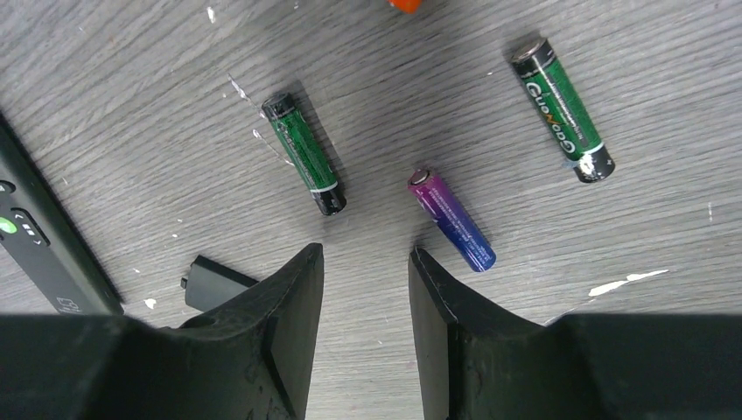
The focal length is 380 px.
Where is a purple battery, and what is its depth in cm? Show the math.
Position in the image: (437, 199)
Edge pixels: (440, 229), (464, 210)
Span in pixels = √((464 - 440)² + (229 - 210)²) = 31 px
True span ≈ 1.0 cm
Depth = focal length × true span / span in pixels = 380 × 1.0 / 31 = 12.3 cm
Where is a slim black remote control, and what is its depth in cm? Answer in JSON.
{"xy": [42, 242], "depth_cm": 17.2}
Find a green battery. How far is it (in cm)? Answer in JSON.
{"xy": [536, 65], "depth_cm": 9.1}
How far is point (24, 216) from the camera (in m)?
0.16
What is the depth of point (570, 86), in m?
0.10
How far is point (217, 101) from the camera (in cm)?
12.6
